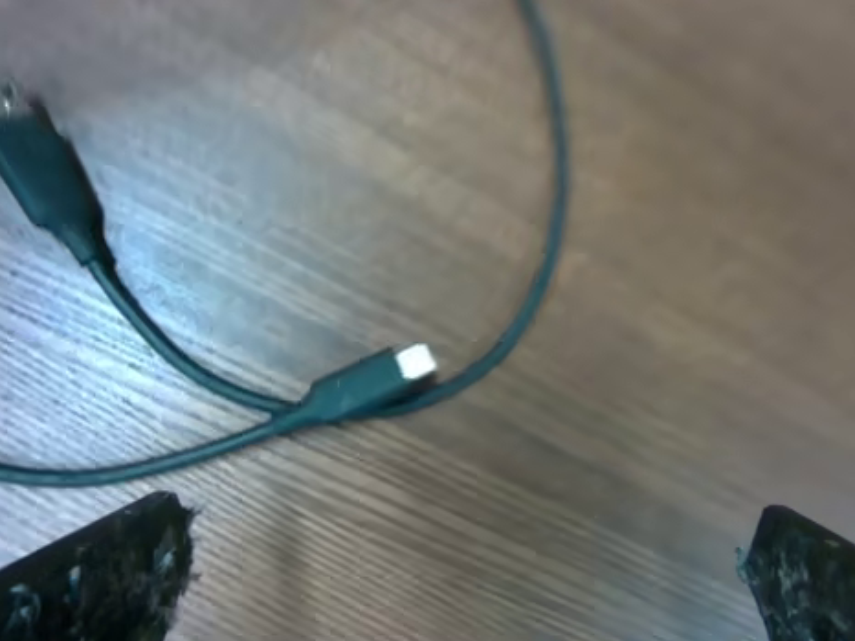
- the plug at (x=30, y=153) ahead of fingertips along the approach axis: 7.5cm
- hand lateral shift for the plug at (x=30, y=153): 10.8cm left
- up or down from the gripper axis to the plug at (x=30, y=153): up
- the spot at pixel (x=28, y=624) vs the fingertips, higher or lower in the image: lower
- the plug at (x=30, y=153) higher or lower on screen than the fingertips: higher
